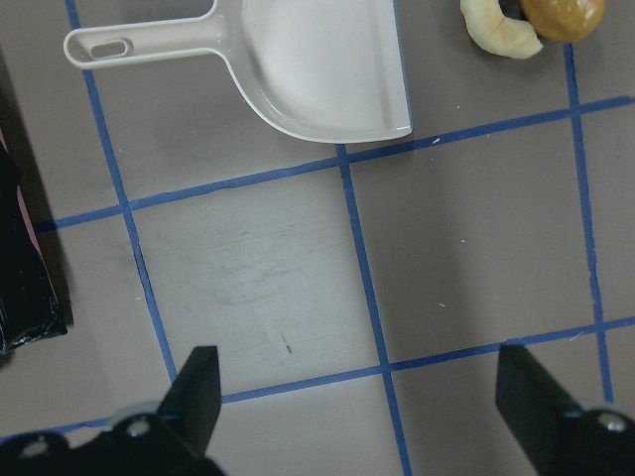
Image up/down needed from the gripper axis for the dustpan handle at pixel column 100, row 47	up
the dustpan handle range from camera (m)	0.398
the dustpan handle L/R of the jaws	left
